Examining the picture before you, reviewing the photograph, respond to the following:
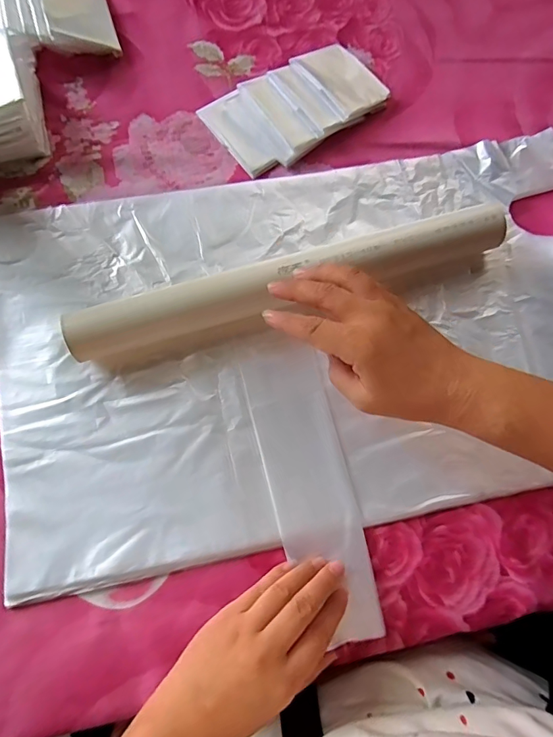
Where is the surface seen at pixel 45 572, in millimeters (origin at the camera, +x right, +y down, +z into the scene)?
(-169, 149, 315)

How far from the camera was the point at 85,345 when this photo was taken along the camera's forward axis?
1.068 feet

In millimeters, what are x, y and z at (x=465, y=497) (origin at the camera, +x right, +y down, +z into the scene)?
(147, 101, 336)

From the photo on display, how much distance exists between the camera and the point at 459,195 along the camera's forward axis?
0.39 m

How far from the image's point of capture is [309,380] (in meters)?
0.35

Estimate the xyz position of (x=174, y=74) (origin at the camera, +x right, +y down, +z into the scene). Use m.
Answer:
(-0.098, -0.284, 0.415)

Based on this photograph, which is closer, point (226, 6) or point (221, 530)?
point (221, 530)

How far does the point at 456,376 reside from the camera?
0.27 metres

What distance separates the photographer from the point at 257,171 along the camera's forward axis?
15.54 inches

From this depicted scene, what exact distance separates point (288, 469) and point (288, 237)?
19.9cm

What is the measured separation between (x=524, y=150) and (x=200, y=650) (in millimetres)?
483

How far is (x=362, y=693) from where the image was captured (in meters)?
0.32

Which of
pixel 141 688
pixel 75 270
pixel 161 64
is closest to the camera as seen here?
pixel 141 688

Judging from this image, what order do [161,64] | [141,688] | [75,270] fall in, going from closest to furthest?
[141,688] → [75,270] → [161,64]

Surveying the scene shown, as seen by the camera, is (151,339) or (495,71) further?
(495,71)

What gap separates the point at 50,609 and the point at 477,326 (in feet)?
1.32

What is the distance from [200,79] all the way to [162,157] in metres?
0.09

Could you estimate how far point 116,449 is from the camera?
1.102 ft

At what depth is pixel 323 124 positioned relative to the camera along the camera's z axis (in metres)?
0.39

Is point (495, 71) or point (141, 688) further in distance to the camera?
point (495, 71)

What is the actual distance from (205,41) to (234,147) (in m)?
0.13

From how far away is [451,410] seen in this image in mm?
267

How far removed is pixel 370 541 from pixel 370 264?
0.22 meters
